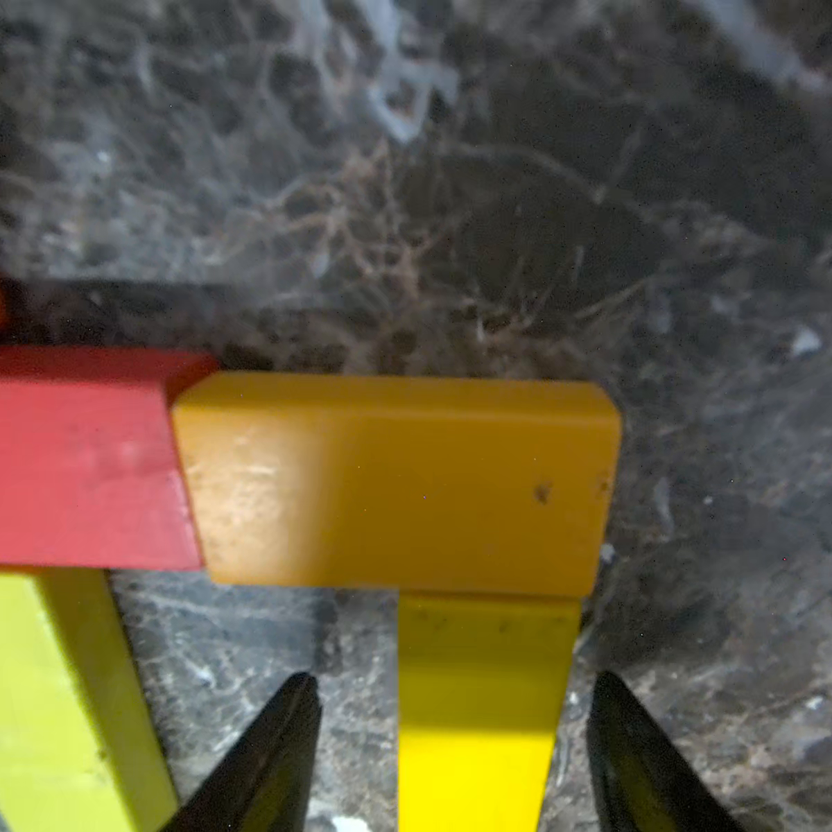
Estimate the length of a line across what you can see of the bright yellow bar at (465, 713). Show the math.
Physical size ≈ 2.9 cm
Edges: (399, 713), (560, 713)
Apparent size = 560 − 399 = 161 px
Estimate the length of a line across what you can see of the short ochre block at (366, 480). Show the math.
Physical size ≈ 6.2 cm
Edges: (181, 464), (610, 501)
Apparent size = √((610 − 181)² + (501 − 464)²) = 431 px
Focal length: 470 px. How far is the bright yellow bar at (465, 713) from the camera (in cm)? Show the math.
Distance = focal length × physical size / apparent size = 470 × 2.9 / 161 = 8.5 cm
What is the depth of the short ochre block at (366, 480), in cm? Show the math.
Distance = focal length × physical size / apparent size = 470 × 6.2 / 431 = 6.8 cm
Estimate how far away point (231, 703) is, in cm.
10.7
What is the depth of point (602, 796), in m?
0.085
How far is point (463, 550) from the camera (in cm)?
7.2
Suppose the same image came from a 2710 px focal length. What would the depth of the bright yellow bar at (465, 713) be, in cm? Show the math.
Distance = focal length × physical size / apparent size = 2710 × 2.9 / 161 = 48.8 cm
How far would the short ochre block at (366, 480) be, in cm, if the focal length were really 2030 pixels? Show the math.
Distance = focal length × physical size / apparent size = 2030 × 6.2 / 431 = 29.2 cm
